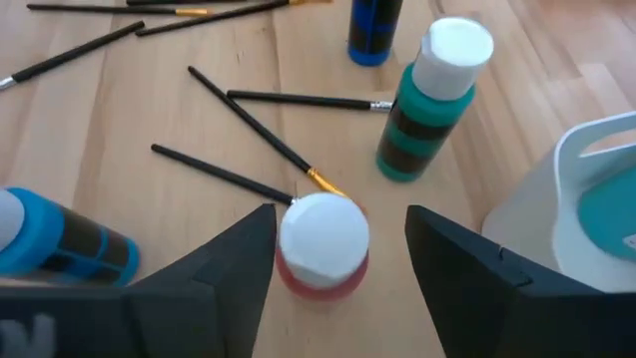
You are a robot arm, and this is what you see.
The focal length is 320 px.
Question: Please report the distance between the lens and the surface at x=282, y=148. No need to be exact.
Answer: Estimated at 8 inches.

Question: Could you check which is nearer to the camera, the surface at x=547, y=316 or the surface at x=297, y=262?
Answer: The surface at x=547, y=316 sits closer.

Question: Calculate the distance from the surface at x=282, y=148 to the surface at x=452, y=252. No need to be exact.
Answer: Close to 6 inches.

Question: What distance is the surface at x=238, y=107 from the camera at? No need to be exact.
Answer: Around 9 inches.

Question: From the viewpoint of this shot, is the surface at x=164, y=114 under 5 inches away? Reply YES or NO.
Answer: NO.

